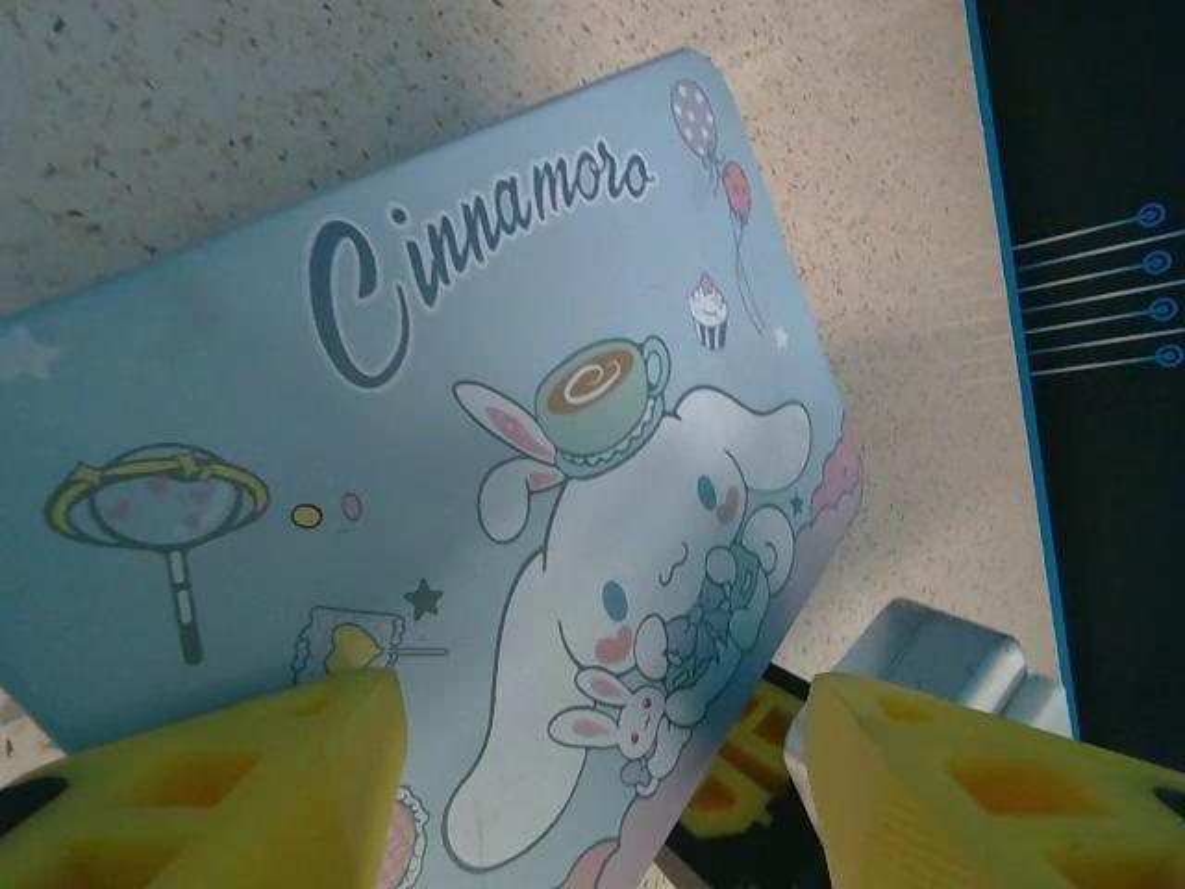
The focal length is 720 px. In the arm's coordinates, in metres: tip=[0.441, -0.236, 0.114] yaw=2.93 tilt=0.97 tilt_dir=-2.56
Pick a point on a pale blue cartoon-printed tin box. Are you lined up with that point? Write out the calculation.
Pale blue cartoon-printed tin box: pixel (478, 425)
Where the gripper would land if lowered straight down: (456, 678)
Offset right in the image ~ 0.001 m
Offset up in the image ~ 0.041 m
Image right, in the arm's axes = (cos(yaw), sin(yaw)) = (cos(2.93), sin(2.93)) = (-0.978, 0.210)
Image up, in the arm's axes = (-sin(yaw), cos(yaw)) = (-0.210, -0.978)
Move = offset right * image right + offset up * image up = 0.001 * (-0.978, 0.210) + 0.041 * (-0.210, -0.978) = (-0.010, -0.040) m
Goal = tip + move = (0.441, -0.236) + (-0.010, -0.040) = (0.431, -0.276) m
Length of the move = sqrt((-0.010)**2 + (-0.040)**2) = 0.041 m
Lined up (within 0.02 m)? 0.041 >= 0.02, so no
